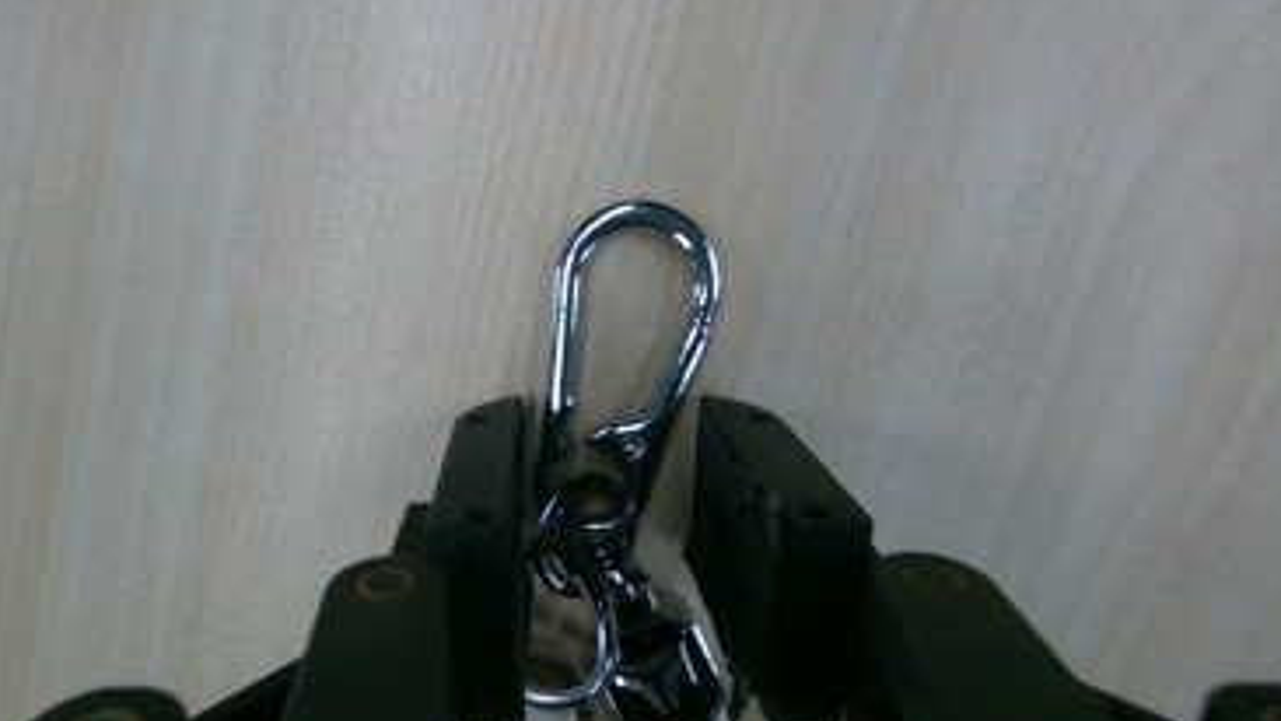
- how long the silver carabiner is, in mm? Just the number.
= 45
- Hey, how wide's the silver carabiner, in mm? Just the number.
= 19
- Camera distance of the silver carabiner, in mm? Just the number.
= 105
